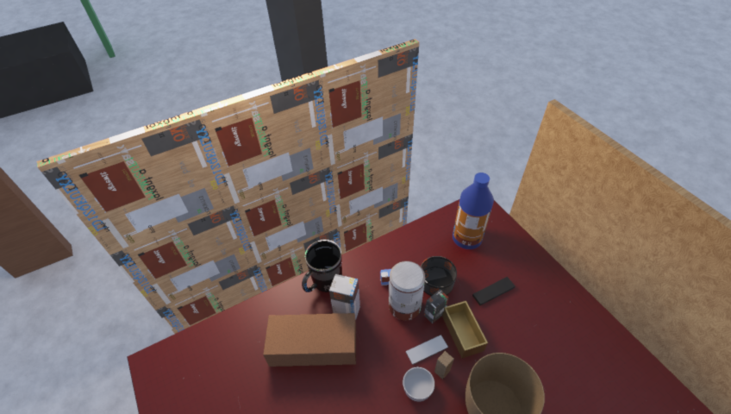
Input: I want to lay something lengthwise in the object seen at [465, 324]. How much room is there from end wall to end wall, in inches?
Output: roughly 3.4 in
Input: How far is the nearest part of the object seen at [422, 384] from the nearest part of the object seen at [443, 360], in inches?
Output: roughly 0.6 in
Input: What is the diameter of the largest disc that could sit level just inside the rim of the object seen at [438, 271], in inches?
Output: roughly 2.9 in
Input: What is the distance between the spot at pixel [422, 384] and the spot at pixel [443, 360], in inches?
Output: roughly 2.7 in
